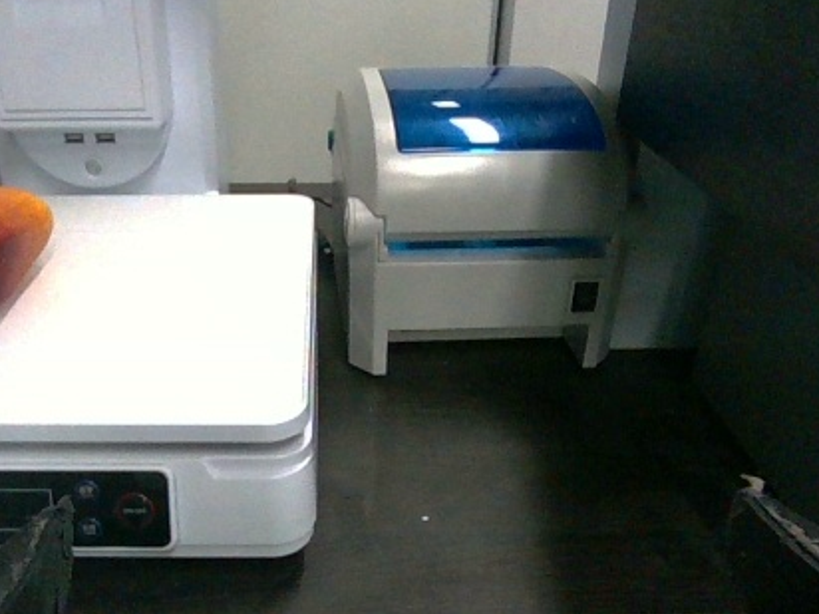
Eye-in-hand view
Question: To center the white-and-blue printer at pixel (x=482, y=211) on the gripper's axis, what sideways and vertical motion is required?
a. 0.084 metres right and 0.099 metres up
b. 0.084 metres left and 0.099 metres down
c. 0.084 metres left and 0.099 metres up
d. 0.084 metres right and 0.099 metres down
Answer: d. 0.084 metres right and 0.099 metres down

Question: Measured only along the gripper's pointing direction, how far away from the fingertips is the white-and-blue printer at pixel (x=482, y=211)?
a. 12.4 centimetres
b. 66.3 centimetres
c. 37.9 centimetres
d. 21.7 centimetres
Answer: c. 37.9 centimetres

